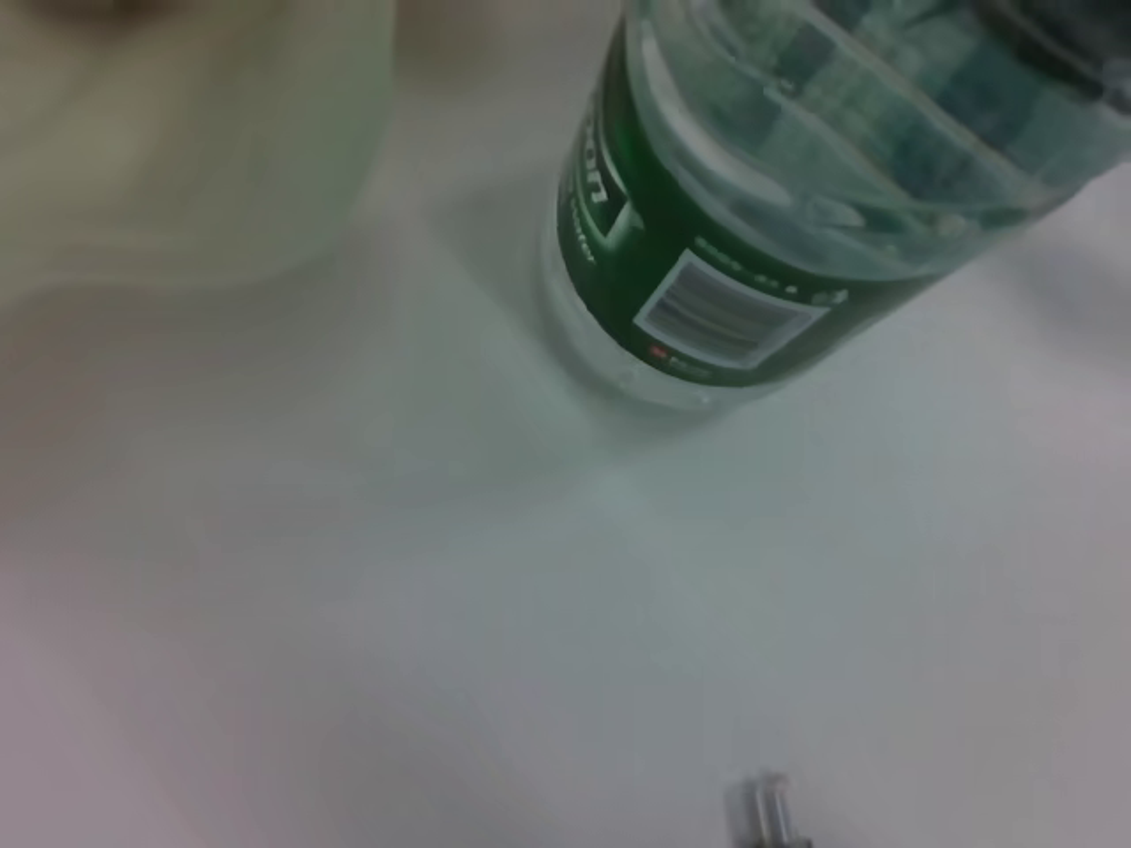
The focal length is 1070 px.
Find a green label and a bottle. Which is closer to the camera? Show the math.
Green label: pixel (716, 313), depth ~ 16.0 cm
Bottle: pixel (787, 163), depth ~ 12.4 cm
Depths: 12.4 < 16.0
Answer: bottle
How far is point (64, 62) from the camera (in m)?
0.208
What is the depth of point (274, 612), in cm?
19.5
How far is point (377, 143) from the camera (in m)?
0.216
